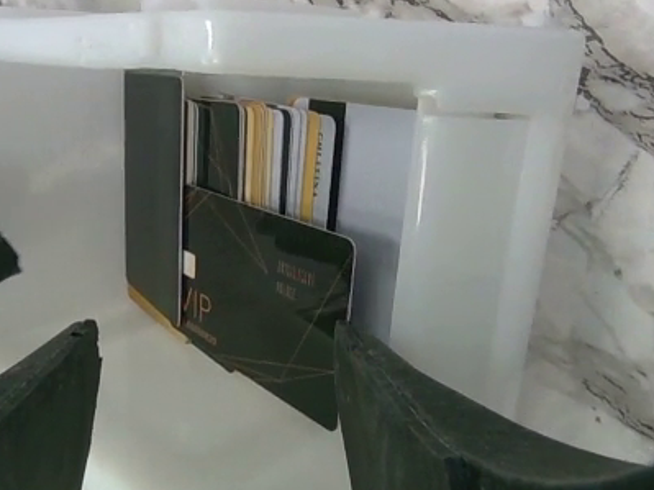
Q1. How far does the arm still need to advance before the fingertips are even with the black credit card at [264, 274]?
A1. About 1.3 inches.

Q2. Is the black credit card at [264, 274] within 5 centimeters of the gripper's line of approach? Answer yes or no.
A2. yes

